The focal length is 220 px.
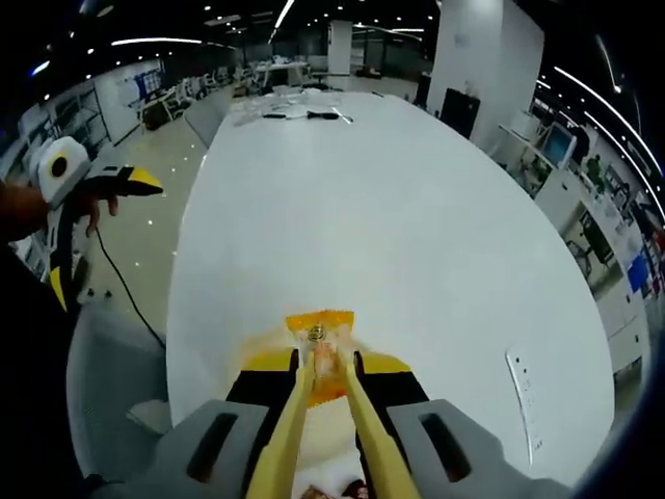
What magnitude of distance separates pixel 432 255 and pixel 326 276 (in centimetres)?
21.7

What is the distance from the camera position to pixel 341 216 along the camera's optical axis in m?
0.459

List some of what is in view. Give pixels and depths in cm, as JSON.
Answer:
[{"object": "small orange-wrapped snack", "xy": [319, 330], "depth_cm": 14.2}]

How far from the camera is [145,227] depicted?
1.820 metres

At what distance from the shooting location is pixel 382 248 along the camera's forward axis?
0.411 meters

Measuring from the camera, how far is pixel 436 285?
364 millimetres

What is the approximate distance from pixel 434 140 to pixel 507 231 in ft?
1.718

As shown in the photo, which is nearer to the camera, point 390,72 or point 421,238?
point 421,238

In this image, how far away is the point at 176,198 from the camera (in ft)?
6.881

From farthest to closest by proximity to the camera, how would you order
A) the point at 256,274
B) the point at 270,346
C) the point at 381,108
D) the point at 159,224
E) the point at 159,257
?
the point at 159,224
the point at 159,257
the point at 381,108
the point at 256,274
the point at 270,346

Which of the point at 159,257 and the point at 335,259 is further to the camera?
the point at 159,257

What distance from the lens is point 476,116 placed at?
1698mm

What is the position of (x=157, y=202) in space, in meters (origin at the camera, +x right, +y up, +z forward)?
(-2.122, 0.639, 2.061)

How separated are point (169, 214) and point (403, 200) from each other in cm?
241.9

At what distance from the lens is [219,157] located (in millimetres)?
631

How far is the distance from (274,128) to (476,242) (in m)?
0.818

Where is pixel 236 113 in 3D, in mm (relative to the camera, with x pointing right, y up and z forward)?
(-497, 754, 933)

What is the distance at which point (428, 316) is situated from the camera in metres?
0.329
